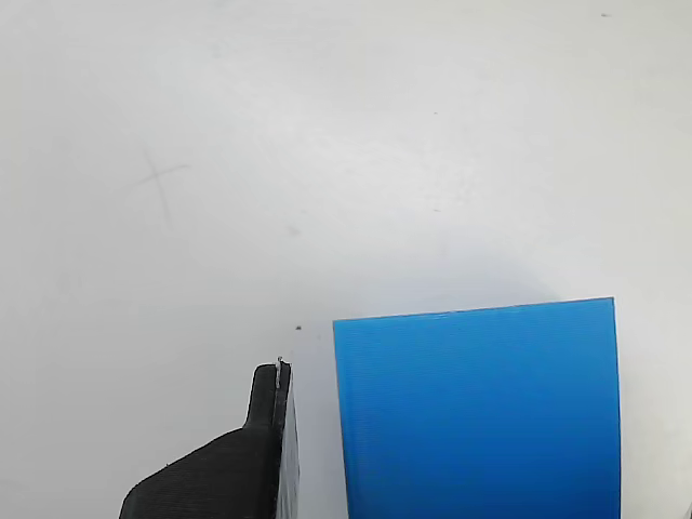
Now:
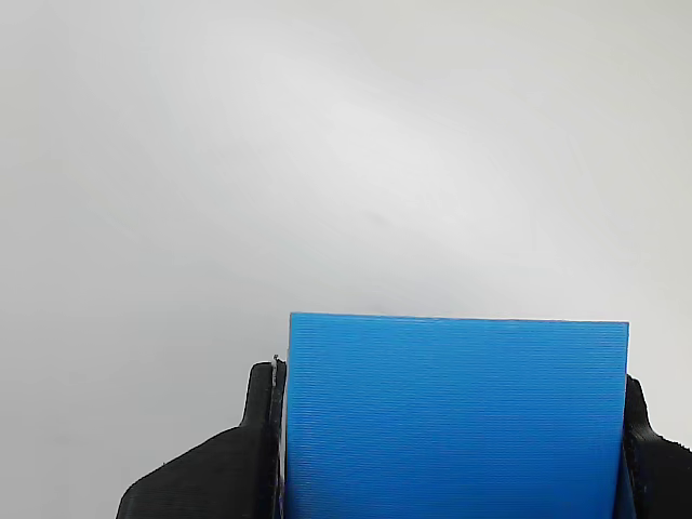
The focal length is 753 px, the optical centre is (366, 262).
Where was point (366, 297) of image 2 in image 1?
[318, 320]
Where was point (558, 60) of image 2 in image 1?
[505, 40]
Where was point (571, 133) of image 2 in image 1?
[526, 120]
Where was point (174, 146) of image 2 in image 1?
[112, 180]
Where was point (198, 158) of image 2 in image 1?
[136, 190]
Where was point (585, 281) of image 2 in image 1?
[554, 280]
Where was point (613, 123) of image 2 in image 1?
[572, 104]
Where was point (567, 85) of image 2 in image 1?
[517, 68]
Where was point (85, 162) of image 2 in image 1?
[29, 206]
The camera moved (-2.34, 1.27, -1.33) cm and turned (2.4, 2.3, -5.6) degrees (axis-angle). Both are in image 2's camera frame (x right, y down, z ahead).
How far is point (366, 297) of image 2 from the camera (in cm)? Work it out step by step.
Match in image 1: (318, 320)
Lens distortion: small
Corrected for the turn = (318, 320) rotated by (-2.4, -2.3, 5.6) degrees = (280, 346)
Disparity in x = 280 - 366 = -86 px
Pixels from centre = 280 - 366 = -86 px
Depth = (focal length * move right - pixels from centre * move ahead) / disparity = (753 * (-2.34) - (-86) * (-1.33)) / (-86) = (-1762.02 - 114.38) / (-86) = -1876.4 / (-86) = 21.8 cm
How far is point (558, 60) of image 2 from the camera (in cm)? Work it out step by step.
Match in image 1: (505, 40)
Lens distortion: too large to triangulate
Estimated depth ≈ 22.5 cm
